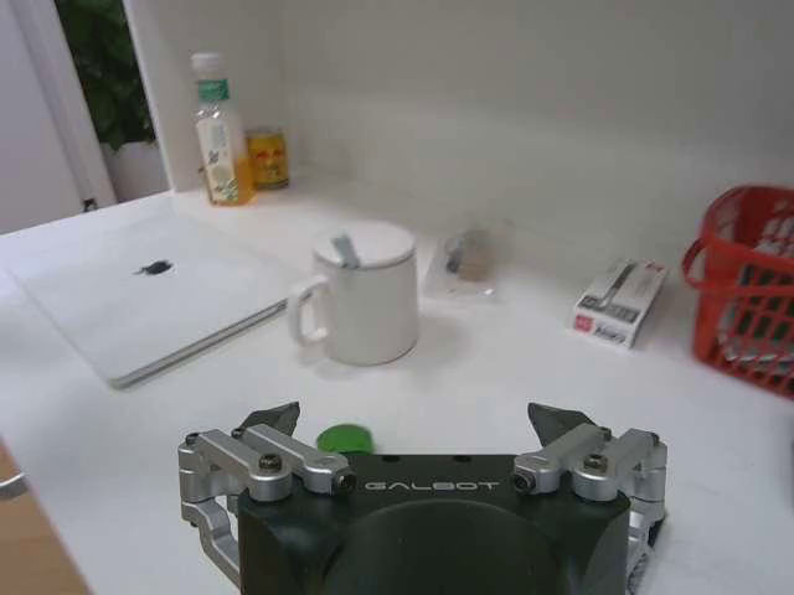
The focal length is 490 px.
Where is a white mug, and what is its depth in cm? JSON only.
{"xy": [366, 290], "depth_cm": 37.8}
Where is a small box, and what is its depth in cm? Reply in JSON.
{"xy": [615, 301], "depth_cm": 45.7}
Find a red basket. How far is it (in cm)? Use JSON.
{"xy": [757, 299], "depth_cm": 35.6}
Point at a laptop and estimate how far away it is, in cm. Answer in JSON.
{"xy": [150, 290], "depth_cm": 50.2}
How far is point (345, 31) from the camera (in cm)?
73.0
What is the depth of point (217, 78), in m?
0.653
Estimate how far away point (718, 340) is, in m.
0.393
